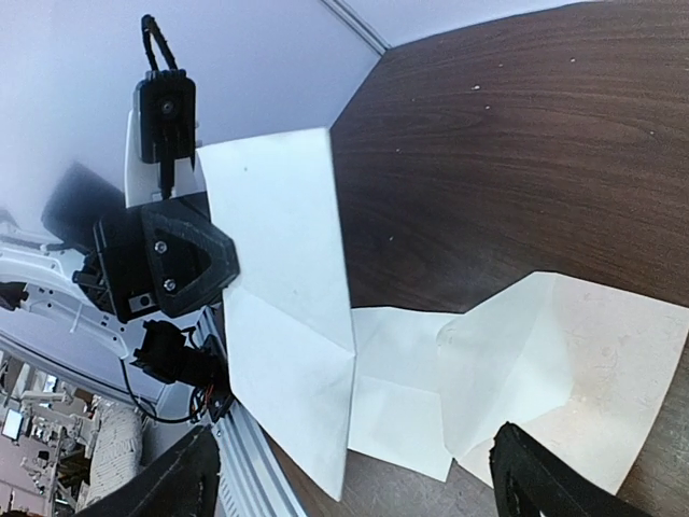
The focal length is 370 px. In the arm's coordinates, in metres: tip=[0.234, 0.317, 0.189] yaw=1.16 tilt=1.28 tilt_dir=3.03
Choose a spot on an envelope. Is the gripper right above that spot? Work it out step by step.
Envelope: pixel (271, 183)
Spot straight below the gripper: (546, 470)
Gap right in the picture ≈ 0.010 m (measured in the arm's xy plane; from this camera angle, the point appears left of the landing spot)
Gap up in the picture ≈ 0.067 m
Picture right, in the arm's axes = (cos(yaw), sin(yaw)) = (cos(1.16), sin(1.16)) = (0.399, 0.917)
Picture up, in the arm's axes = (-sin(yaw), cos(yaw)) = (-0.917, 0.399)
Move = gap right * picture right + gap up * picture up = 0.010 * (0.399, 0.917) + 0.067 * (-0.917, 0.399) = (-0.057, 0.036) m
Target = tip + move = (0.234, 0.317) + (-0.057, 0.036) = (0.177, 0.353) m
Length of the move = sqrt((-0.057)^2 + 0.036^2) = 0.067 m
Lined up (within 0.02 m)? 0.067 >= 0.02, so no
